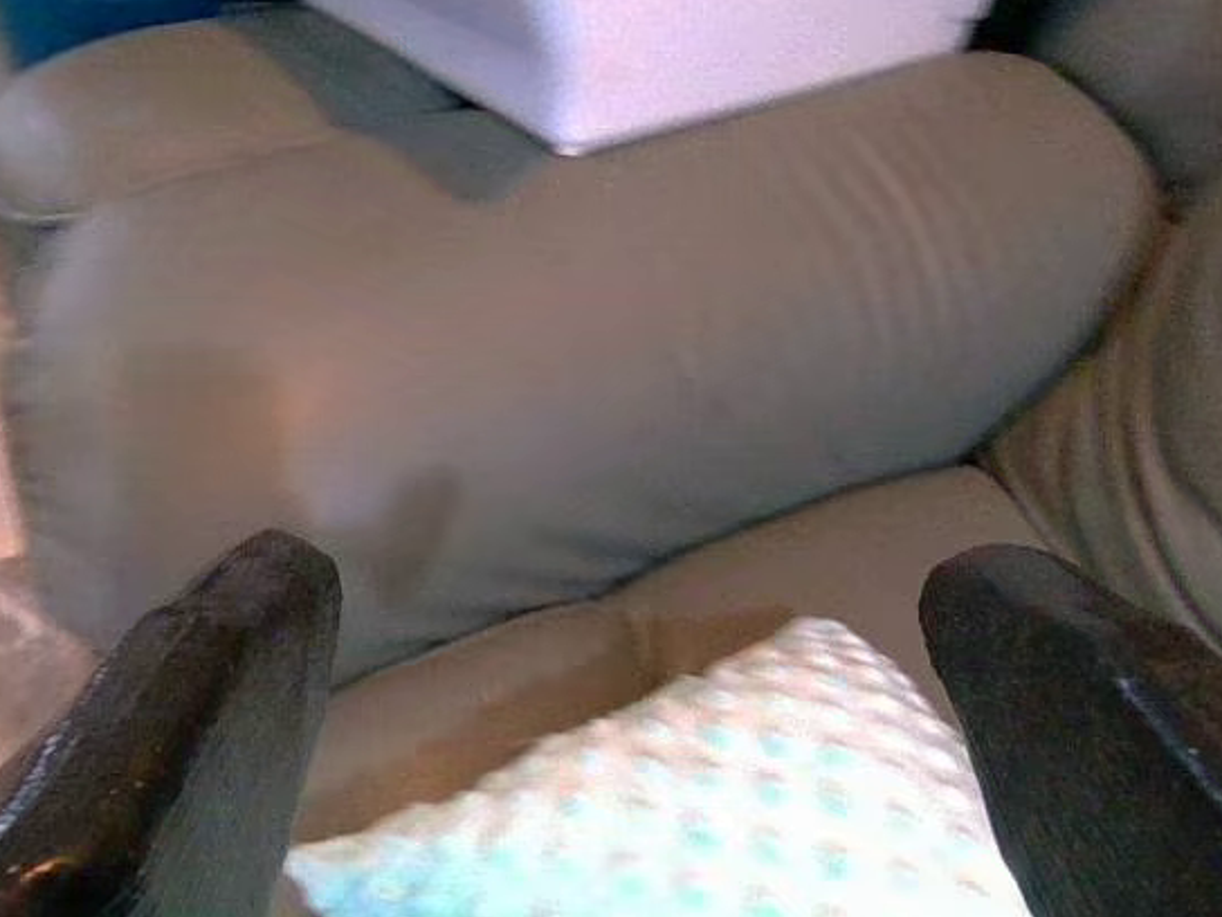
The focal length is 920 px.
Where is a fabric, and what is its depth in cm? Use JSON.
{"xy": [522, 396], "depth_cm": 37.6}
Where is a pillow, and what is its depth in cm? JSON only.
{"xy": [742, 868], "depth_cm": 27.2}
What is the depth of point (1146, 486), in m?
0.477
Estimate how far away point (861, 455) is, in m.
0.454
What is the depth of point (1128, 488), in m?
0.486
